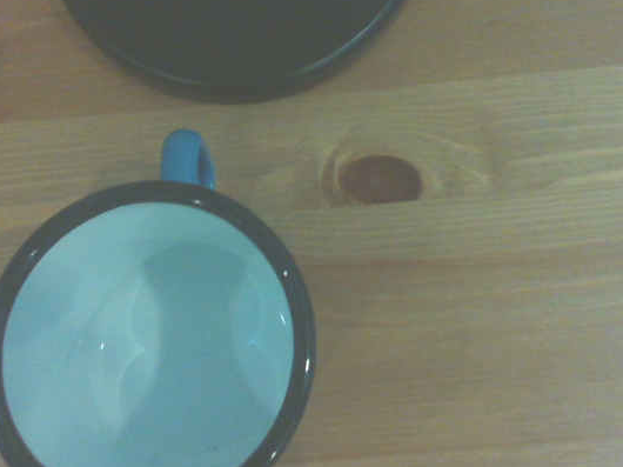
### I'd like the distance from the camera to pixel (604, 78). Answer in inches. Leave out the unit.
11.1

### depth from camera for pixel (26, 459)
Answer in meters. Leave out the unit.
0.184

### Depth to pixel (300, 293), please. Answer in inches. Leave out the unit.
7.5

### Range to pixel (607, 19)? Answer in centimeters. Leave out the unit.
28.7

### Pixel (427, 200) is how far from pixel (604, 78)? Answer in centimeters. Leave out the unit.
8.5

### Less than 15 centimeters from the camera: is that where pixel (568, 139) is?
no

